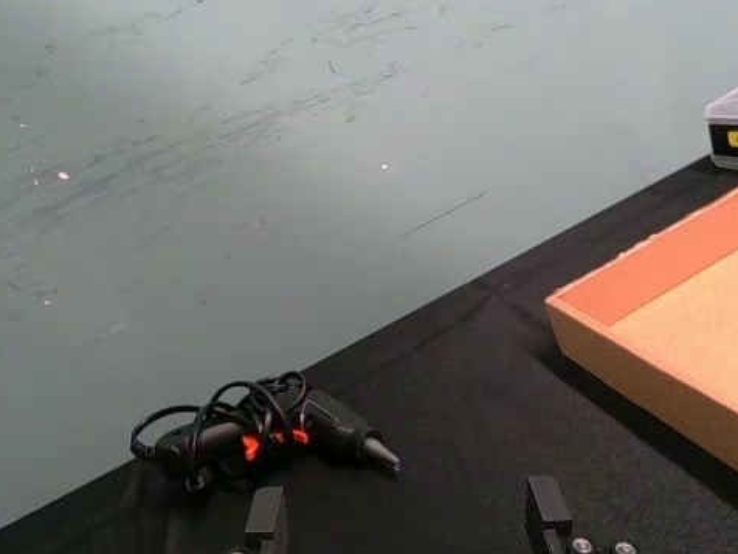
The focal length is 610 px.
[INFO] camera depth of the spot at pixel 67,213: 64.6 cm.
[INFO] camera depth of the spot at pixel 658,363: 27.4 cm.
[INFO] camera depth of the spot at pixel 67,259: 66.2 cm.
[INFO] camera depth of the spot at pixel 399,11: 67.2 cm.
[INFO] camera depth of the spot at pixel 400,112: 71.0 cm.
